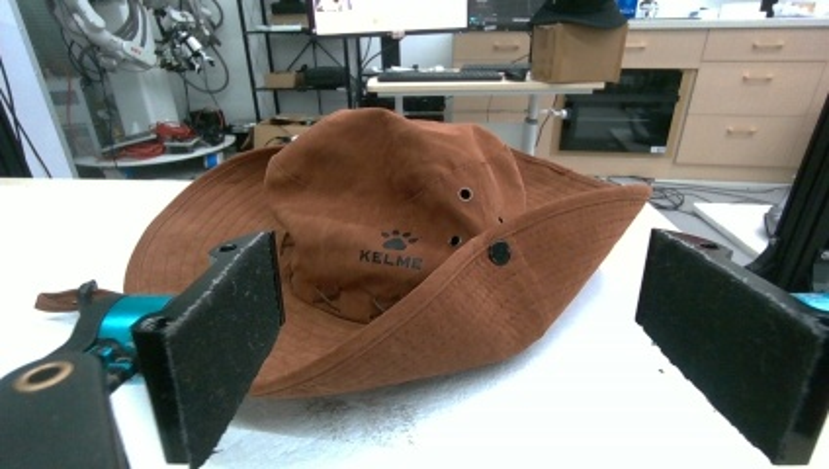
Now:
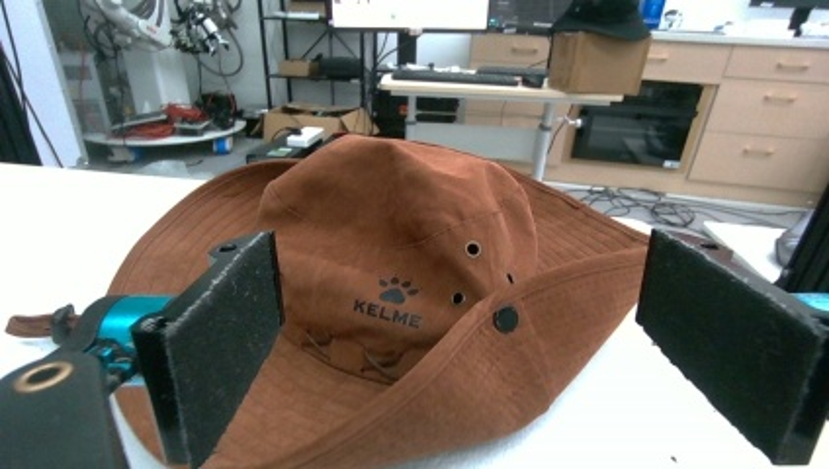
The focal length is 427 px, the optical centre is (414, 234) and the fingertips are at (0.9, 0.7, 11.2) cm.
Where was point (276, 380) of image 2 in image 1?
[292, 331]
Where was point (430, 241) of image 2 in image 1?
[425, 192]
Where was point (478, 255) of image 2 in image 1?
[470, 198]
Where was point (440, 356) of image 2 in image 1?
[442, 276]
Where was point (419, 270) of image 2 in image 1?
[417, 222]
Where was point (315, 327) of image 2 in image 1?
[325, 282]
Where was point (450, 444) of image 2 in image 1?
[457, 360]
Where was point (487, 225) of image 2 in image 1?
[477, 173]
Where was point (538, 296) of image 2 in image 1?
[528, 231]
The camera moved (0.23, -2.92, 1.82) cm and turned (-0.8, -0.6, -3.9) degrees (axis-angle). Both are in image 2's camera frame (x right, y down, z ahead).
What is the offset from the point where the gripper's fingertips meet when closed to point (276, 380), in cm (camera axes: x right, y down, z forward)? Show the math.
Same point in image 1: (292, 331)
Lens distortion: small
Corrected for the turn = (292, 331) rotated by (0.8, 0.6, 3.9) degrees = (291, 316)
Disparity in y = 316 − 380 = -64 px
Pixels from centre = 316 − 234 = 82 px
Depth = (focal length × move down − pixels from centre × move ahead) / disparity = (427 × (-2.92) − 82 × 1.82) / (-64) = (-1246.84 − 149.24) / (-64) = -1396.08 / (-64) = 21.8 cm
Right of the camera = (x − centre x) × depth / focal length = (276 − 414) × 21.8 / 427 = -7.0 cm
Down from the camera = (y − centre y) × depth / focal length = (380 − 234) × 21.8 / 427 = 7.5 cm
From the fingertips = (right, down, depth) − fingertips = (-7.0, 7.5, 21.8) − (0.9, 0.7, 11.2) = (-7.9, 6.8, 10.6) cm
Between the fingers? no
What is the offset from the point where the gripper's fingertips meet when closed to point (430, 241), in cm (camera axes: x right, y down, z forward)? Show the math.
Same point in image 1: (425, 192)
Lens distortion: small
Corrected for the turn = (425, 192) rotated by (0.8, 0.6, 3.9) degrees = (433, 187)
Disparity in y = 187 − 241 = -54 px
Pixels from centre = 187 − 234 = -47 px
Depth = (focal length × move down − pixels from centre × move ahead) / disparity = (427 × (-2.92) − (-47) × 1.82) / (-54) = (-1246.84 − (-85.54)) / (-54) = -1161.3 / (-54) = 21.5 cm
Right of the camera = (x − centre x) × depth / focal length = (430 − 414) × 21.5 / 427 = 0.8 cm
Down from the camera = (y − centre y) × depth / focal length = (241 − 234) × 21.5 / 427 = 0.4 cm
From the fingertips = (right, down, depth) − fingertips = (0.8, 0.4, 21.5) − (0.9, 0.7, 11.2) = (-0.1, -0.3, 10.3) cm
Between the fingers? no
